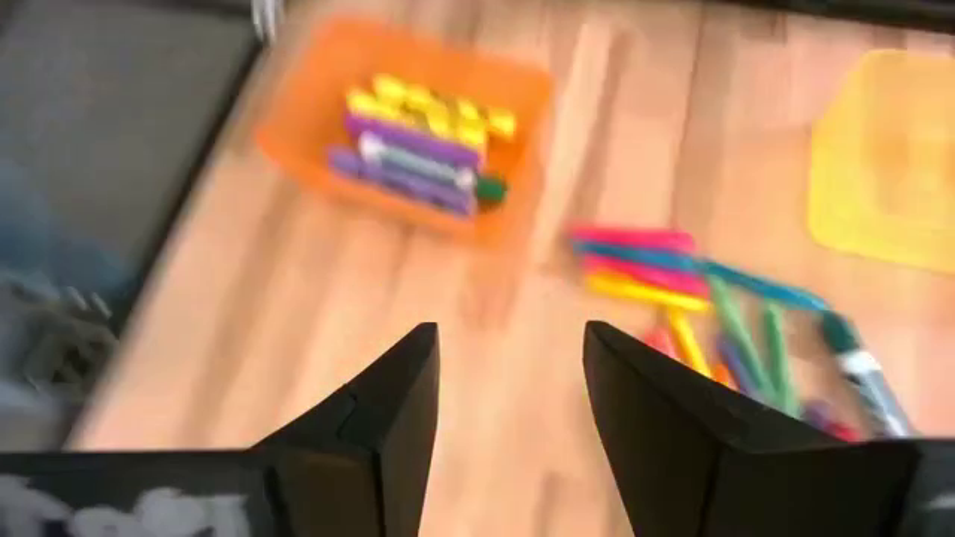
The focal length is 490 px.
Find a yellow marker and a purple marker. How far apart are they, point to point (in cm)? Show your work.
Yellow marker: pixel (612, 284), depth ≈ 34.0 cm
Purple marker: pixel (445, 151), depth ≈ 37.3 cm
Offset in the image plane ≈ 15.6 cm
Depth offset = 37.3 − 34.0 = 3.3 cm
Distance = √(offset in the image plane² + depth offset²) = √(15.6² + 3.3²) = 15.9 cm
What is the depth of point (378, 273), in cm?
36.0
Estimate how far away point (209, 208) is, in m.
0.388
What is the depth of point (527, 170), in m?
0.382
